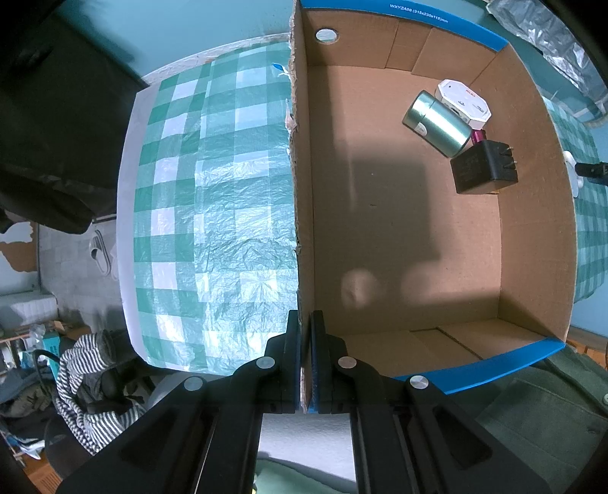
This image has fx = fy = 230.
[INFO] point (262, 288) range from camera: 21 centimeters
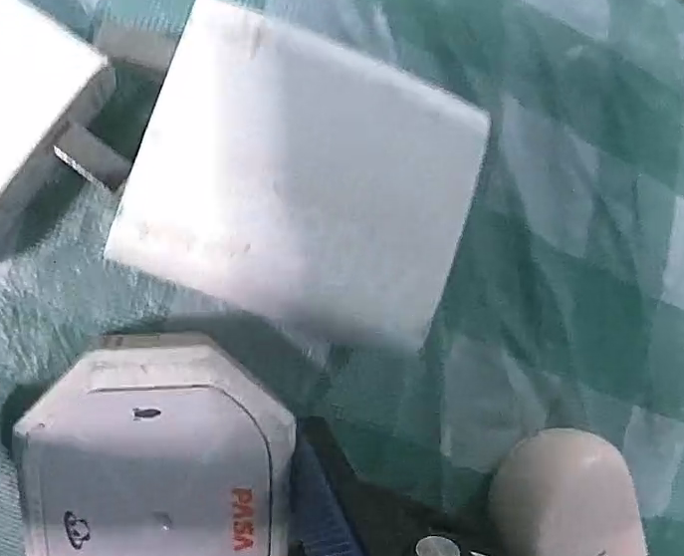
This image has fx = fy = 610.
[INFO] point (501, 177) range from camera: 14 centimeters
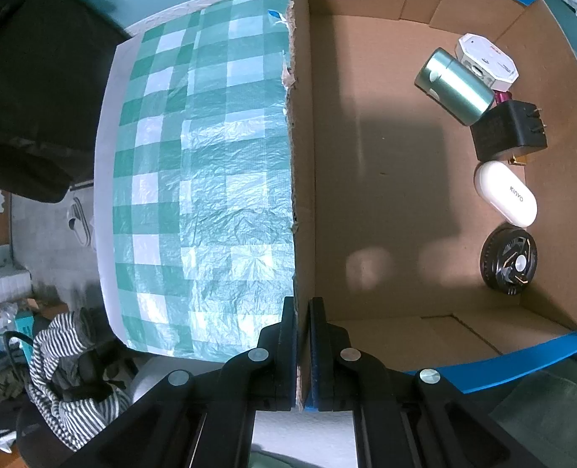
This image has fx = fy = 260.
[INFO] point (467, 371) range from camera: 10 centimeters
